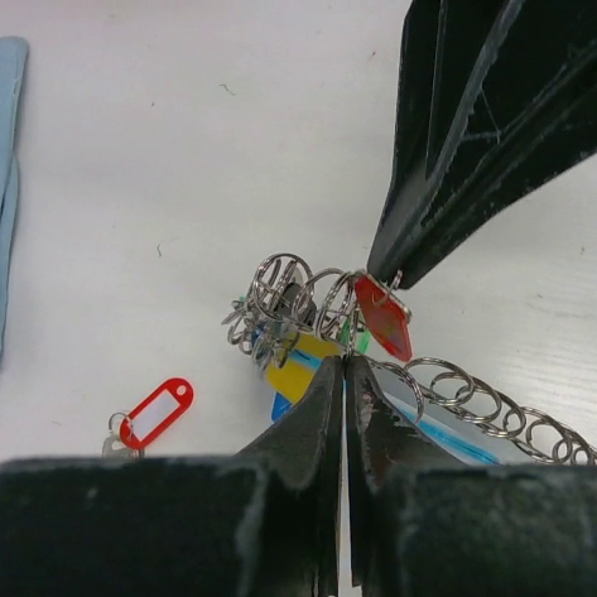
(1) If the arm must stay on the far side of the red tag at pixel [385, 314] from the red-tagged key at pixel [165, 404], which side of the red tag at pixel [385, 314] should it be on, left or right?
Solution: Right.
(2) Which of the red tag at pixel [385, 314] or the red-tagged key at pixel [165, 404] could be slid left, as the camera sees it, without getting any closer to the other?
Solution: The red-tagged key.
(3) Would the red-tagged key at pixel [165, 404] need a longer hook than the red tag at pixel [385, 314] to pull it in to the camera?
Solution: Yes.
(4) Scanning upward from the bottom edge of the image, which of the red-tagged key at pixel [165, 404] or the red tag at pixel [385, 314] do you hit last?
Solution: The red tag.
